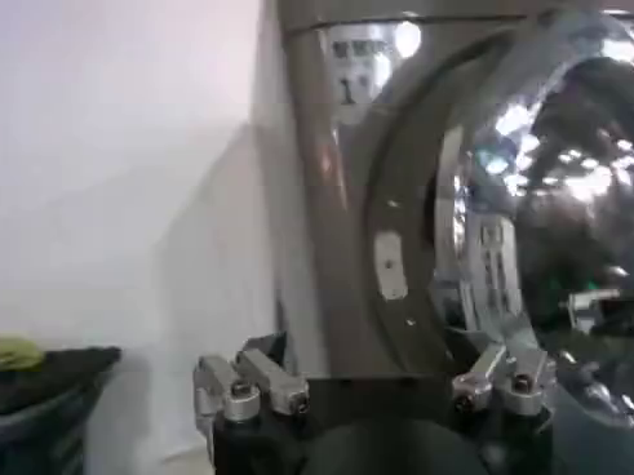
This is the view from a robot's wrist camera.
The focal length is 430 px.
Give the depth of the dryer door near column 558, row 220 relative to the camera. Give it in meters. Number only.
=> 0.53
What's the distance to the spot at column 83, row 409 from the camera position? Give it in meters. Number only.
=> 1.00
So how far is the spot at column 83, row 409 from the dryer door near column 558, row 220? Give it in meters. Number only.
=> 1.05
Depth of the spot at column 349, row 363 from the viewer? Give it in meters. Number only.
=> 0.52
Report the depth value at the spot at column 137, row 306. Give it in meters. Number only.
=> 1.16
